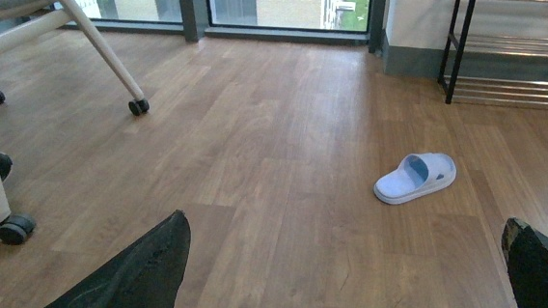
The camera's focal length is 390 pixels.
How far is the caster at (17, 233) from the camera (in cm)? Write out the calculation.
Physical size ≈ 5.8 cm
Edges: (17, 214), (17, 244)
Size in pixels = 244 − 214 = 30 px
Depth = focal length × physical size ÷ size in pixels = 390 × 5.8 ÷ 30 = 75.4 cm
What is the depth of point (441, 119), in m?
1.20
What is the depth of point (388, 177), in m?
0.90
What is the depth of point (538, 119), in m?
1.20
